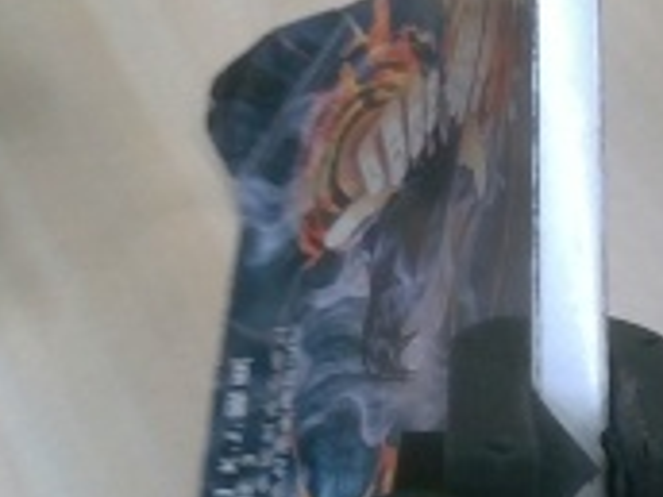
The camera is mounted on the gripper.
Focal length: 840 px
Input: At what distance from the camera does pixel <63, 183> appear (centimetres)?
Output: I'd estimate 28.2 centimetres.
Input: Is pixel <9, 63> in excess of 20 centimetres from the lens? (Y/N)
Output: Y
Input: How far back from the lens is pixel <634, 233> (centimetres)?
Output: About 24.1 centimetres.
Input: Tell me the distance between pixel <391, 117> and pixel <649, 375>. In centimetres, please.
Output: About 18.3 centimetres apart.
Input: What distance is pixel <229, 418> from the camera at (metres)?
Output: It's about 0.247 metres away.
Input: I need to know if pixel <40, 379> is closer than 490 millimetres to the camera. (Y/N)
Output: Y
